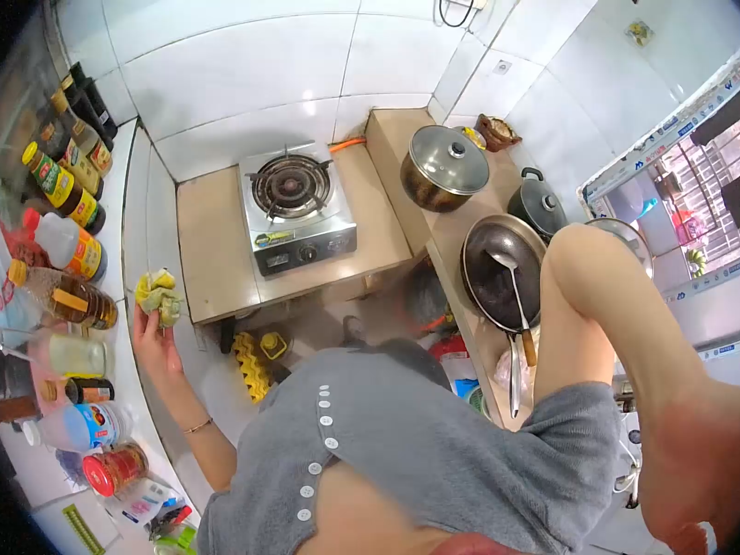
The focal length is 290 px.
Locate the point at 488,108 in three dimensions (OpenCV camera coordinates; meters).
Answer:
(0.417, -0.607, 0.825)

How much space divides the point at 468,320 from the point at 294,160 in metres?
0.67

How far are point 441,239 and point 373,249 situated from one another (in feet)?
0.71

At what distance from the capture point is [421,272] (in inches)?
44.40

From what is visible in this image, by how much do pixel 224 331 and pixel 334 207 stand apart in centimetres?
57.0

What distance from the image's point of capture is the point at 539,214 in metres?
0.81

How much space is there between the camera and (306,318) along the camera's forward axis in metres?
1.31

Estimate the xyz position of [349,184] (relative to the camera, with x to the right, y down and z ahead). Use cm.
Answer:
(-7.2, -31.7, 93.6)

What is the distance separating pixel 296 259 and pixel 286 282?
8.3cm

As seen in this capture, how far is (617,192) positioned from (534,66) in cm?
67.2

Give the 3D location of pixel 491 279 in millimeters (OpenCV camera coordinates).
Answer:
(320, 7, 704)

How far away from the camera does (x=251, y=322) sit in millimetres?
1040

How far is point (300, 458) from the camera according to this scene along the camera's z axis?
0.20 m

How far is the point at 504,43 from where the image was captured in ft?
1.74

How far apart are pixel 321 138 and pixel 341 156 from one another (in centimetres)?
10.9

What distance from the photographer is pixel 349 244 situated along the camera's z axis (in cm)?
80.6

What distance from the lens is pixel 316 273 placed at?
2.633 feet

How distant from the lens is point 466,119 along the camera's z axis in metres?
0.85
